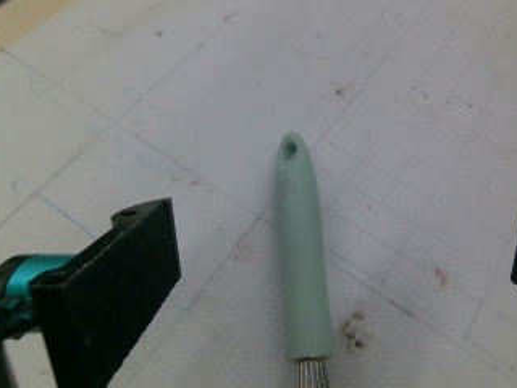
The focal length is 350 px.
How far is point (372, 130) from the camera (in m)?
0.233
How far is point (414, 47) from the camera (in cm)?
26.5
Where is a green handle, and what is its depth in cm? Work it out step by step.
Position in the image: (299, 210)
Edge pixels: (293, 133), (310, 357)
Apparent size = sqrt((310 - 293)^2 + (357 - 133)^2) = 225 px
Real size ≈ 12.5 cm
Depth = focal length * real size / apparent size = 350 * 12.5 / 225 = 19.4 cm
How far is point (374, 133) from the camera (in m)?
0.231
